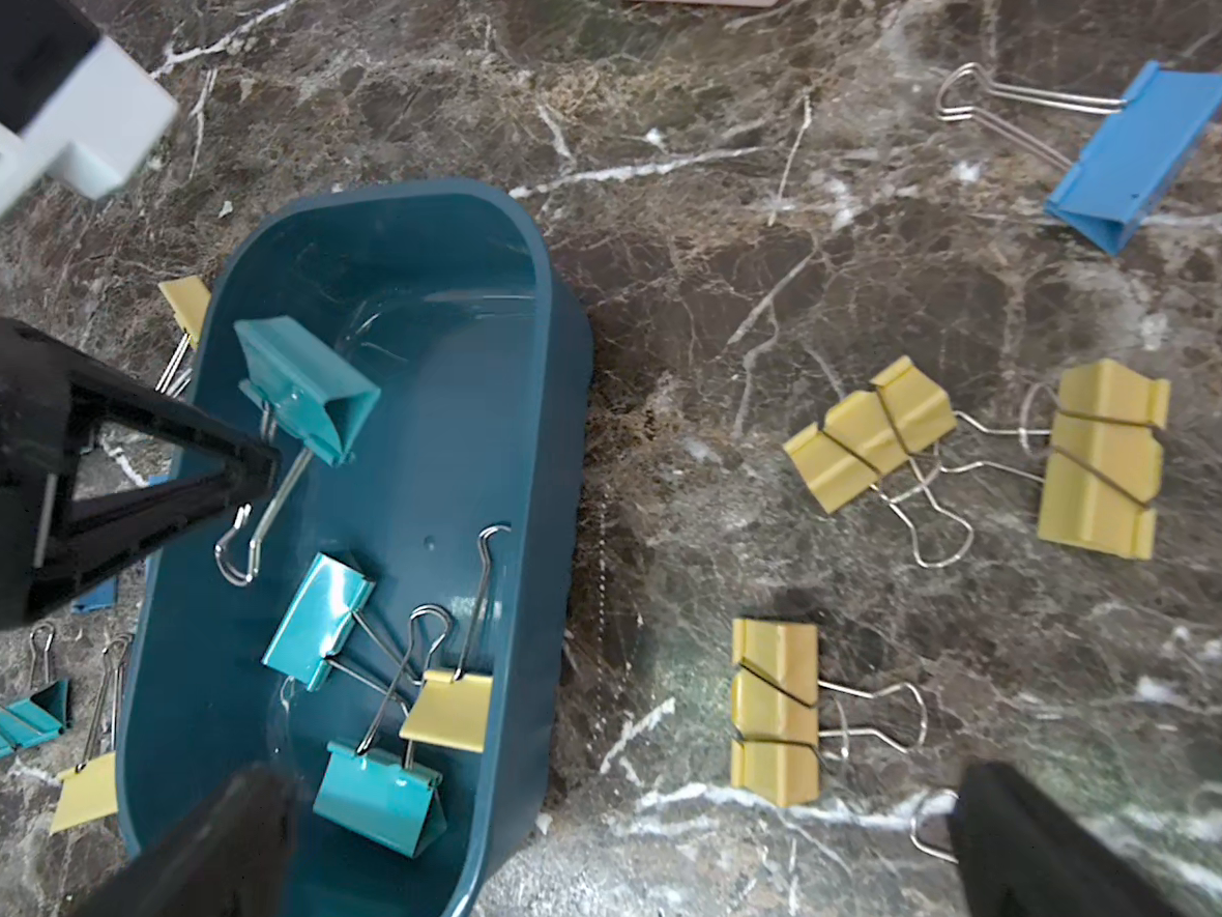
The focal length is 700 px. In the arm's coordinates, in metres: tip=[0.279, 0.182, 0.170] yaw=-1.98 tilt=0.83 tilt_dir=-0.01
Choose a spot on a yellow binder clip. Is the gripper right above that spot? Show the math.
Yellow binder clip: at (774, 688)
Where the gripper would land: (787, 714)
Gap right in the image ≈ -0.003 m
Gap up in the image ≈ 0.007 m
Image right, in the arm's axes = (cos(yaw), sin(yaw)) = (cos(-1.98), sin(-1.98)) = (-0.398, -0.917)
Image up, in the arm's axes = (-sin(yaw), cos(yaw)) = (0.917, -0.398)
Move = gap right * image right + gap up * image up = -0.003 * (-0.398, -0.917) + 0.007 * (0.917, -0.398) = (0.008, 0.000) m
Target = tip + move = (0.279, 0.182) + (0.008, 0.000) = (0.287, 0.182) m
Distance to move = sqrt(0.008^2 + 0.000^2) = 0.008 m
Lined up (within 0.02 m)? 0.008 < 0.02, so yes
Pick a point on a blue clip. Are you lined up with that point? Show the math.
Blue clip: at (1139, 148)
Where the gripper would land: (787, 714)
Gap right in the image ≈ 0.118 m
Gap up in the image ≈ 0.158 m
Image right, in the arm's axes = (cos(yaw), sin(yaw)) = (cos(-1.98), sin(-1.98)) = (-0.398, -0.917)
Image up, in the arm's axes = (-sin(yaw), cos(yaw)) = (0.917, -0.398)
Move = gap right * image right + gap up * image up = 0.118 * (-0.398, -0.917) + 0.158 * (0.917, -0.398) = (0.098, -0.171) m
Target = tip + move = (0.279, 0.182) + (0.098, -0.171) = (0.377, 0.011) m
Distance to move = sqrt(0.098^2 + (-0.171)^2) = 0.197 m
Lined up (within 0.02 m)? 0.197 >= 0.02, so no
